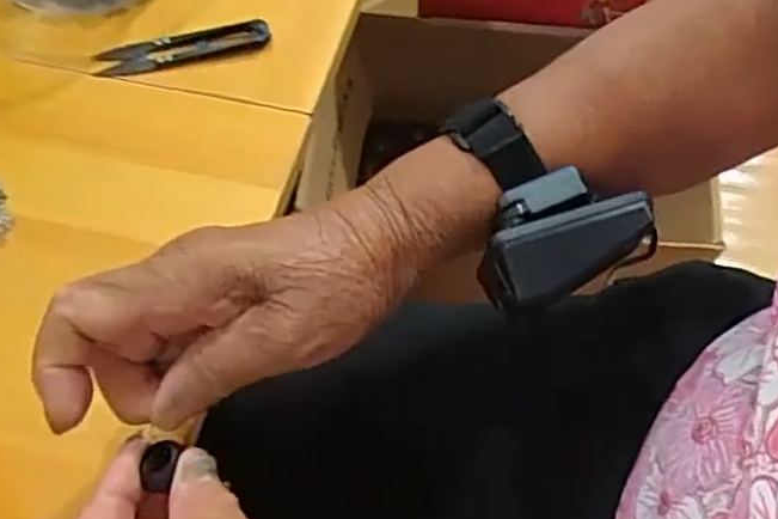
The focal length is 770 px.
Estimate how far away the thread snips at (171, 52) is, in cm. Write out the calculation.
Opposite edges: (95, 68), (272, 32)
Physical span ≈ 10.9 cm
Span in pixels = sqrt((272 - 95)^2 + (68 - 32)^2) = 181 px
Distance from the camera = focal length * physical span / span in pixels = 770 * 10.9 / 181 = 46.4 cm
